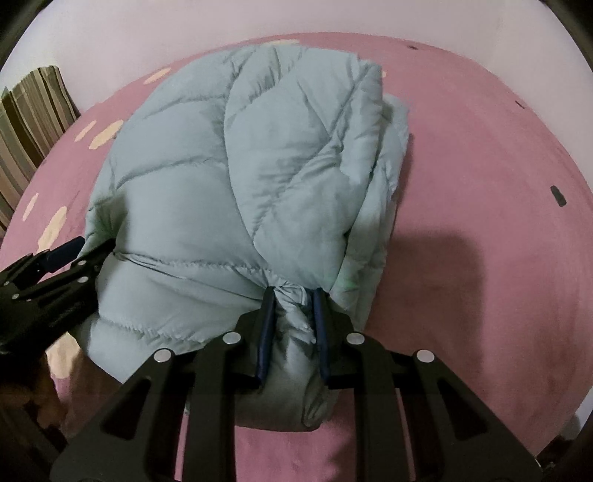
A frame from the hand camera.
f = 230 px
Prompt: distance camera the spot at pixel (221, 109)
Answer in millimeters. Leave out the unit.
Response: 124

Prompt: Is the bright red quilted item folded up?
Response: The quilted item is pale blue-grey, not red; it does look folded.

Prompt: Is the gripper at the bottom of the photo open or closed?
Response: Partly closed, with fabric bunched between its fingers.

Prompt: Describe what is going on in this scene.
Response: A pale blue-grey quilted, puffy item, probably a jacket, lies folded on a rounded pink surface with cream spots. Black gripper fingers at the bottom pinch its near edge, and another black gripper reaches in from the left. A striped item is partly visible at the upper left.

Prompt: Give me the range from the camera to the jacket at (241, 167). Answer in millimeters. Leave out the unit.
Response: 117

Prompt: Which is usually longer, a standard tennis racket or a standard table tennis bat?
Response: A tennis racket.

